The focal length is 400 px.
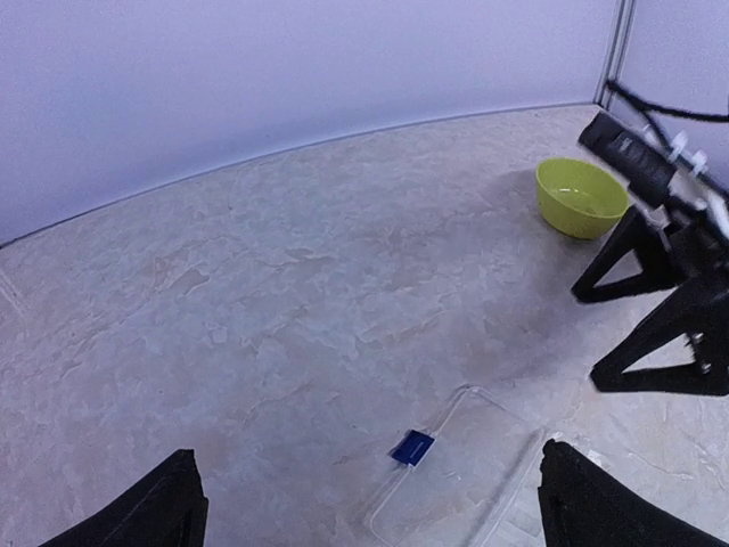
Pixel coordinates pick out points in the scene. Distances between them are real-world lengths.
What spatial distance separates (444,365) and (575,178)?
29.1cm

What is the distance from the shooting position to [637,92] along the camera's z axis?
0.642 metres

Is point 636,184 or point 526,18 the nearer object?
point 636,184

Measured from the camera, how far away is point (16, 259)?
1.314 ft

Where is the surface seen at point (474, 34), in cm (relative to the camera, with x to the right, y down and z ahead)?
(16.9, -37.2, 53.5)

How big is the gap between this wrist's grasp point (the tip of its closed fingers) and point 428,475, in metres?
0.178

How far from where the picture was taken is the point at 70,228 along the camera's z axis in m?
0.435

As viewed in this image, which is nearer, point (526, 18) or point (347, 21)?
point (347, 21)

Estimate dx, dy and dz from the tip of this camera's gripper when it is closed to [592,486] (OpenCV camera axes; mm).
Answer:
(47, -6, -27)

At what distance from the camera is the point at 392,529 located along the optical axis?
0.725ft

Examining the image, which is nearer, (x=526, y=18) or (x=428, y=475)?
(x=428, y=475)

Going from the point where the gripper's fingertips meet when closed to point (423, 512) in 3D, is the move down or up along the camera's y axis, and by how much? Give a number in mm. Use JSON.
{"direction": "down", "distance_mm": 103}

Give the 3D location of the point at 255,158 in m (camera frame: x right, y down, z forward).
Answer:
(-0.151, -0.158, 0.525)

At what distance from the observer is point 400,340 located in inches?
12.67

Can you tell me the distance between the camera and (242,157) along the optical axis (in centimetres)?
54.4

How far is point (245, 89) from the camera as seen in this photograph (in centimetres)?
47.5

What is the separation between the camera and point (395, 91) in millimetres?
565

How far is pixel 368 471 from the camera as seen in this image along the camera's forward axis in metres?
0.249

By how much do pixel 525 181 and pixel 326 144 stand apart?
0.272m

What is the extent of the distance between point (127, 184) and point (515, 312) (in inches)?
20.45

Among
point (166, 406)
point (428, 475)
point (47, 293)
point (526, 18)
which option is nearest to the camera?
point (428, 475)

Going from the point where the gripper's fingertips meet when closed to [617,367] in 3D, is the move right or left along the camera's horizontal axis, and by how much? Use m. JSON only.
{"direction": "right", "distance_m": 0.128}

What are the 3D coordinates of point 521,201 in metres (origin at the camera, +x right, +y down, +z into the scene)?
(0.183, -0.086, 0.446)

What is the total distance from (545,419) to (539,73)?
62.7 centimetres

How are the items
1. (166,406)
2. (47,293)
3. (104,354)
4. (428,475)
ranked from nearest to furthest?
1. (428,475)
2. (166,406)
3. (104,354)
4. (47,293)

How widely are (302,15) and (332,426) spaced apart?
46.6 centimetres

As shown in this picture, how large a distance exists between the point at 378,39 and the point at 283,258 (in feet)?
1.122
